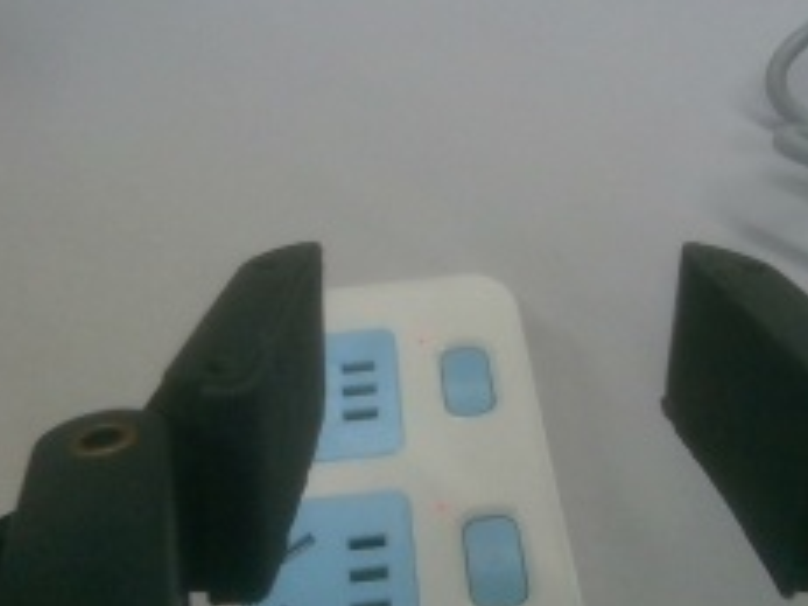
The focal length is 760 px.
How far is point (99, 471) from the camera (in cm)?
6.4
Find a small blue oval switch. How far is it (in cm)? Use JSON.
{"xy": [491, 534], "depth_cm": 15.3}
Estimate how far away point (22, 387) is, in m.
0.214
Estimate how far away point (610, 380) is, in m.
0.209
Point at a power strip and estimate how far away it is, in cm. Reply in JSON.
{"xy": [424, 576], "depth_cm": 14.8}
